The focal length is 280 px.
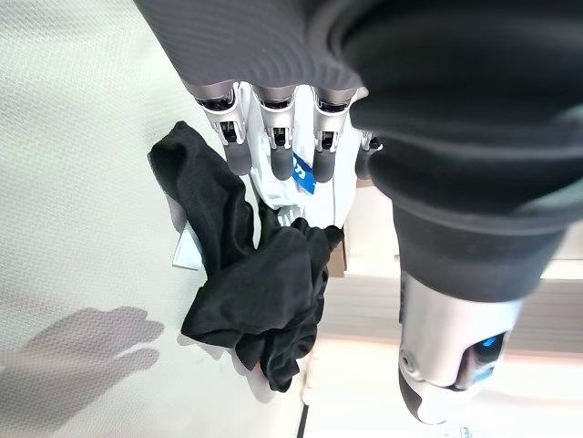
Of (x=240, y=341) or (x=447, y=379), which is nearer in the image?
(x=447, y=379)

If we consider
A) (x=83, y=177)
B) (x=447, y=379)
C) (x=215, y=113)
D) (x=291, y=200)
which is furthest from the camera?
(x=291, y=200)

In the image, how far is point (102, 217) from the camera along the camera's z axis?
0.663 ft

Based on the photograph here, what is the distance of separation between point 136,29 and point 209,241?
0.554 feet

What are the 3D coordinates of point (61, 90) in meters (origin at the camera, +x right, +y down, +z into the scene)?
(-0.144, -0.087, 0.172)

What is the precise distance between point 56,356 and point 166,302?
0.08 meters

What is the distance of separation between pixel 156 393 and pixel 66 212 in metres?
0.18

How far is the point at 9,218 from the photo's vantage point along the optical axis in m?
0.17

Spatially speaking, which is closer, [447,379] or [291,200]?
[447,379]

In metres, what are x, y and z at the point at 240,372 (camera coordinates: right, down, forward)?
(-0.071, 0.172, 0.351)

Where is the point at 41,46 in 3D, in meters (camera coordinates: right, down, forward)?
(-0.147, -0.108, 0.160)

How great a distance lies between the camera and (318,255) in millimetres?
365

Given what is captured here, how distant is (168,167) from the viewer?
8.71 inches

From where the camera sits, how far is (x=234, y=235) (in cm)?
27.8

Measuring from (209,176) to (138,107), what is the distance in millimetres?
72

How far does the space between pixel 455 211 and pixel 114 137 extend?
226 mm

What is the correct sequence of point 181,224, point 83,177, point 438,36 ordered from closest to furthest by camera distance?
point 438,36
point 83,177
point 181,224

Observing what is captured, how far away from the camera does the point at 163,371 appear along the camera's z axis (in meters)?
0.26

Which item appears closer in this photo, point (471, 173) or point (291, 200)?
point (471, 173)

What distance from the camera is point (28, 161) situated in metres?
0.17

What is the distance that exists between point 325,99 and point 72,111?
0.17 metres

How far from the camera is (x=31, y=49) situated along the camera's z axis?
6.15 inches

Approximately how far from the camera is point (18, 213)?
17.0cm
